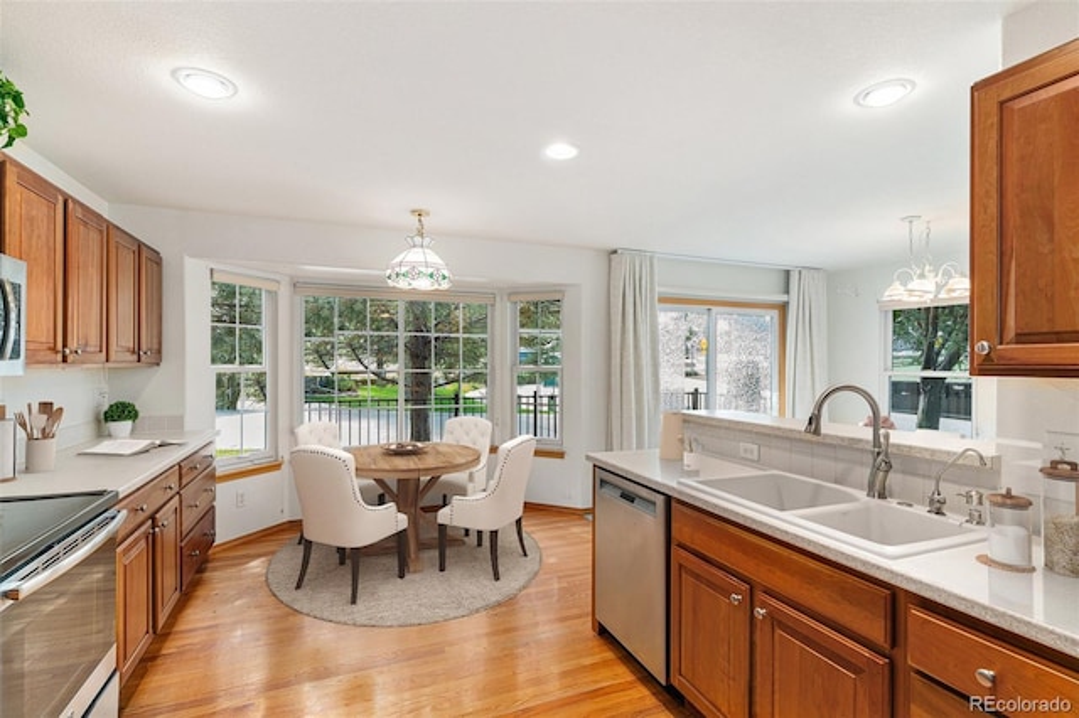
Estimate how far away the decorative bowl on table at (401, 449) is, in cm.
404.1
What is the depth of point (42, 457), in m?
2.371
